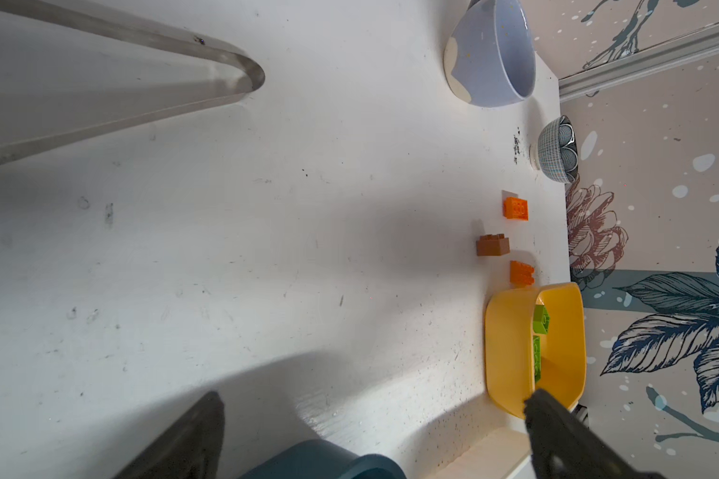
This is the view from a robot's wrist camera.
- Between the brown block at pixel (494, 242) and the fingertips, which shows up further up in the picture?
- the brown block at pixel (494, 242)
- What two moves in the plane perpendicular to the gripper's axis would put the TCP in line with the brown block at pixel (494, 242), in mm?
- right 155 mm and down 114 mm
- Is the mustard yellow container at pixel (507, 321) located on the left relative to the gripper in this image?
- no
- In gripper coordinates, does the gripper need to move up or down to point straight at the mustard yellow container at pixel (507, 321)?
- down
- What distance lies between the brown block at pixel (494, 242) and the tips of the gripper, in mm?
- 346 mm
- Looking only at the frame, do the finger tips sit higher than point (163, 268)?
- no
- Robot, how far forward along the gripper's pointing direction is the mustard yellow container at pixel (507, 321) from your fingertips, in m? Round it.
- 0.24 m
